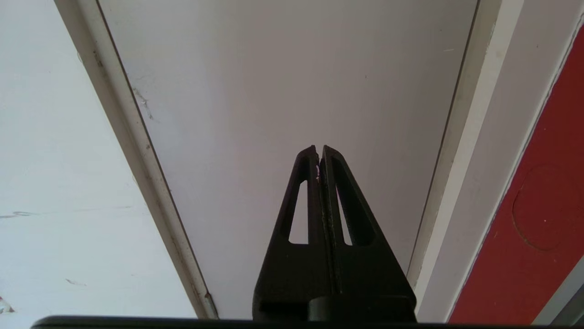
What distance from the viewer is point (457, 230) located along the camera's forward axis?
641mm

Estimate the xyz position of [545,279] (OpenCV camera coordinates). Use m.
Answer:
(0.424, 0.186, 0.501)

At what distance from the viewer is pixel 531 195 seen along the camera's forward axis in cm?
51.5

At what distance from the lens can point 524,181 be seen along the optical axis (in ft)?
1.733

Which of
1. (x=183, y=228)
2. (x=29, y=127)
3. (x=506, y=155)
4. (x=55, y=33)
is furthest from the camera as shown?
(x=183, y=228)

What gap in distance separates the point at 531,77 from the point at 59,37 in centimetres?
68.8

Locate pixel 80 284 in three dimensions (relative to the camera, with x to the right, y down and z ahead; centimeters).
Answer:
(-51.5, 27.7, 71.0)

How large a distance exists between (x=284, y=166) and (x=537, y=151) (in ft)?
1.421

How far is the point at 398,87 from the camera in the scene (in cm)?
49.5

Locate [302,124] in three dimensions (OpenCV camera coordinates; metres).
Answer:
(0.015, -0.078, 0.525)

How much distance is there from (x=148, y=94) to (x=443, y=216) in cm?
62.1

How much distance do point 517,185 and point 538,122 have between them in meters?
0.121

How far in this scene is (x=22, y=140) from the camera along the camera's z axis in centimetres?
48.8

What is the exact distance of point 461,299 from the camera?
0.758 metres

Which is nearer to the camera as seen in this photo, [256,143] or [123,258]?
[256,143]

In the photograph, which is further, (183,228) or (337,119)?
(183,228)

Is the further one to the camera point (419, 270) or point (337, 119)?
point (419, 270)

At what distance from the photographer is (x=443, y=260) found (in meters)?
0.698

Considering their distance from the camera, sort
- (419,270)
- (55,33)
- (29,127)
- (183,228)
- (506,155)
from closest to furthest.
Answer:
(55,33)
(29,127)
(506,155)
(183,228)
(419,270)

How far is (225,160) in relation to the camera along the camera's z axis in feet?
1.836

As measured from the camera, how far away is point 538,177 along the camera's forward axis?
0.499 metres

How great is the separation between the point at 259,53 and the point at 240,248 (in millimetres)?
446

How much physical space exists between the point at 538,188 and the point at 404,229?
0.269 metres
